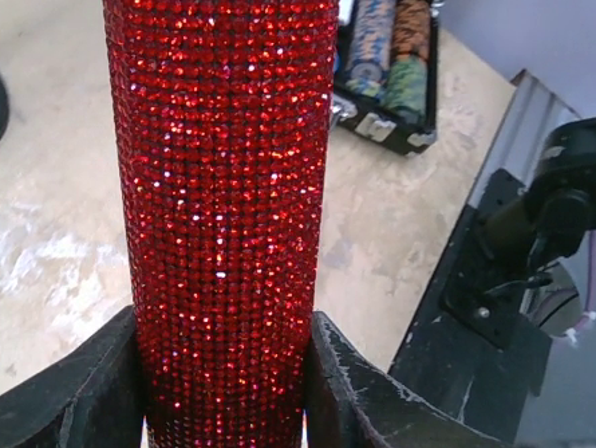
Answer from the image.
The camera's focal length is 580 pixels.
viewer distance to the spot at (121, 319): 12.8 cm.
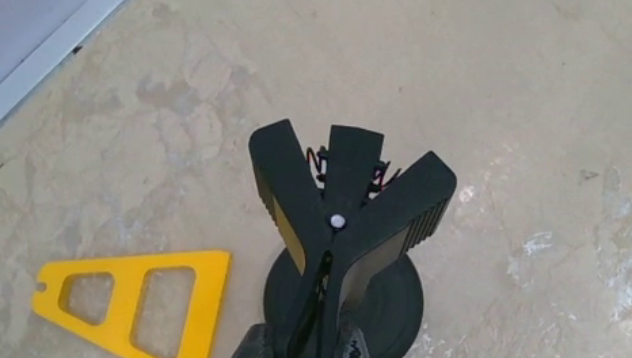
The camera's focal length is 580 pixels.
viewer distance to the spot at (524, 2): 47.5 cm.
